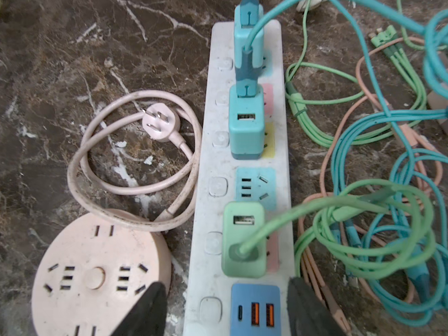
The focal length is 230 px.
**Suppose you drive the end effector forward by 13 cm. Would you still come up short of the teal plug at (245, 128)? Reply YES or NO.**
NO

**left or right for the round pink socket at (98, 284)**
For the round pink socket at (98, 284), it's left.

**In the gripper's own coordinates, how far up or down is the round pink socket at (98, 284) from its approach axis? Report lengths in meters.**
It's 0.068 m down.

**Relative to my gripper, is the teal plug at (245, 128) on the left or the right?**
I'm going with right.

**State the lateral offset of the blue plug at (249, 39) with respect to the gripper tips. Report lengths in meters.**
0.014 m to the right.

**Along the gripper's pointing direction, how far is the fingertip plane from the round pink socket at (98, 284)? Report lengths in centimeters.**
Looks like 5.4 cm.

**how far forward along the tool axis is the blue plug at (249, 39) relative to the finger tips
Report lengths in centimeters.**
The blue plug at (249, 39): 8.1 cm.

